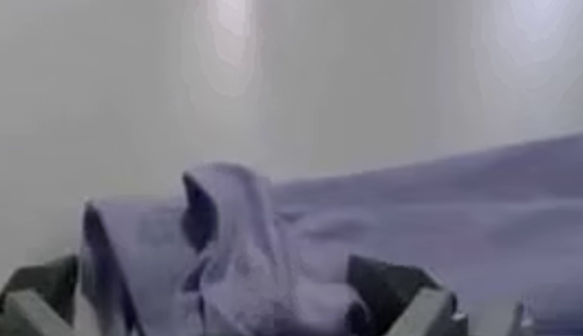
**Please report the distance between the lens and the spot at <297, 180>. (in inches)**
Roughly 11.2 inches

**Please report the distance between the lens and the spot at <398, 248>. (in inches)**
Roughly 10.8 inches

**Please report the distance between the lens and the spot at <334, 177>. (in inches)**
Roughly 11.2 inches

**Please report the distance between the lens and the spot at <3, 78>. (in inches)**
Roughly 14.0 inches

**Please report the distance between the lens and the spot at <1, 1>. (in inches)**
Roughly 17.5 inches

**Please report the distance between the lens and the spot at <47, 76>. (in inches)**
Roughly 14.1 inches

